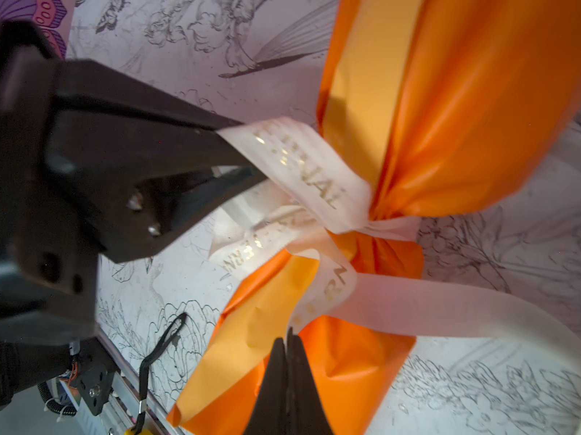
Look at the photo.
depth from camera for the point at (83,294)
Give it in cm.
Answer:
The camera is 8.2cm from the point at (83,294).
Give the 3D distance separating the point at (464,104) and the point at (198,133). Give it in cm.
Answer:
Straight line: 9.4cm.
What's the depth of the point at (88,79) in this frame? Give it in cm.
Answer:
Approximately 7.7cm.
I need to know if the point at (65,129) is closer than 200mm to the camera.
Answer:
Yes.
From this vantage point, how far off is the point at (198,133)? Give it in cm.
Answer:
Its depth is about 8.8cm.
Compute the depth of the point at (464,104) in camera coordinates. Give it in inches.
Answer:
Somewhere near 3.4in.
